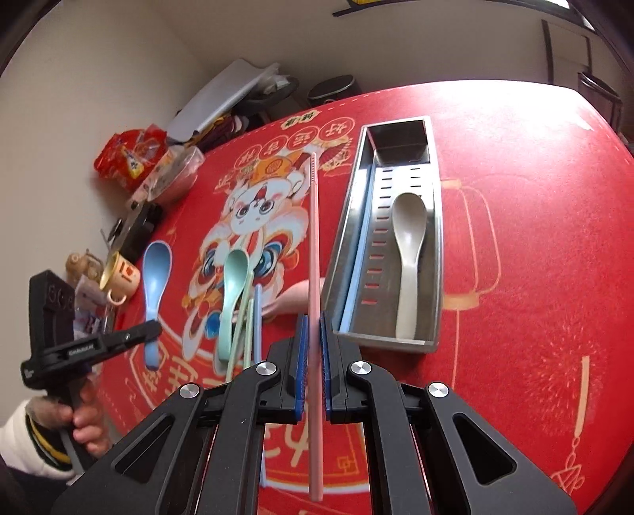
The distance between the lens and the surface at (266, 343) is 9.8 in.
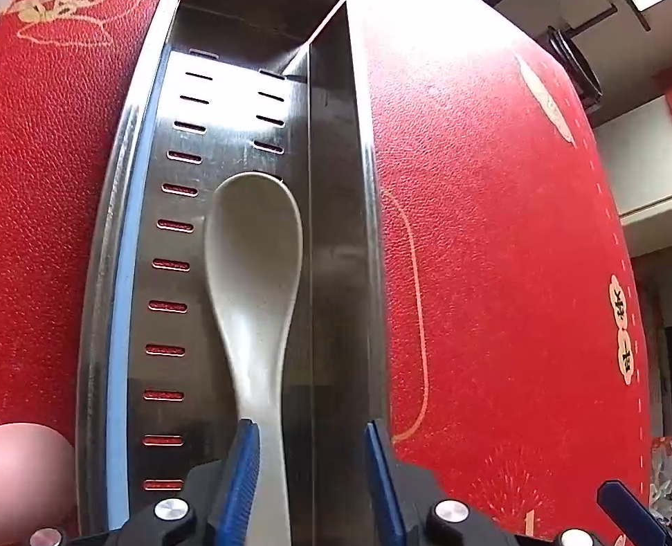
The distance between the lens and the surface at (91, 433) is 3.3 in.
